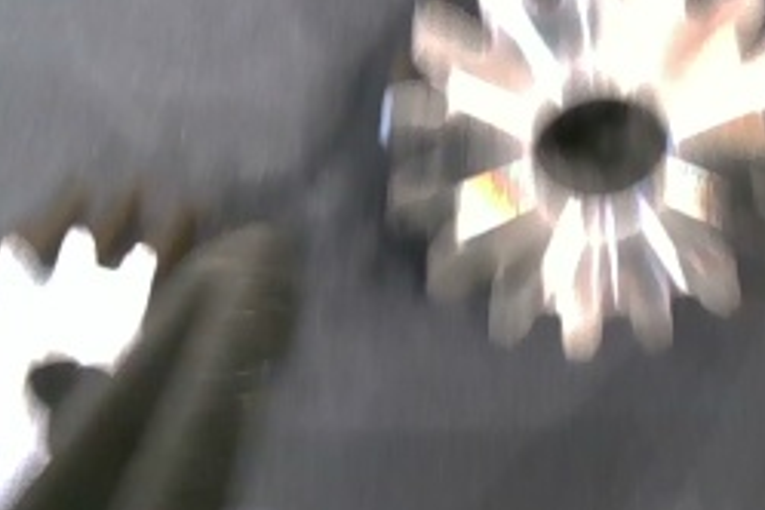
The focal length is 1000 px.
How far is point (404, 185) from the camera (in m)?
0.119
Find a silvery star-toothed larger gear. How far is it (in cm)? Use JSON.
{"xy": [576, 127], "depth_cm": 11.9}
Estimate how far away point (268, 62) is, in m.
0.137
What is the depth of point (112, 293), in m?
0.124
